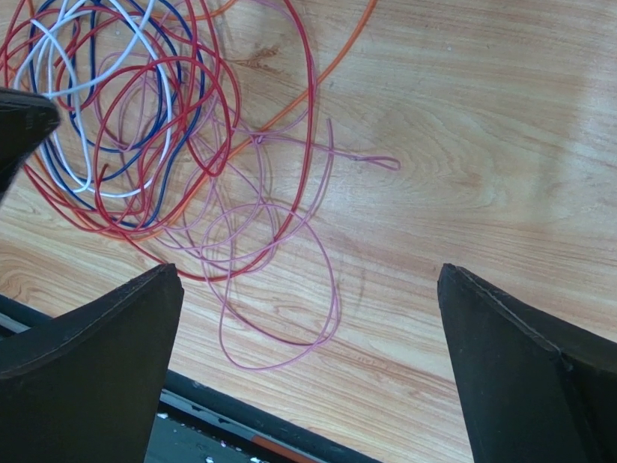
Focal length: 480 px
distance from camera to point (522, 87)	18.7 cm
z offset point (248, 299) from point (551, 169)	8.1 cm
farther item, point (500, 231) vs point (294, 376)	point (294, 376)
point (606, 218) range from camera	19.2 cm
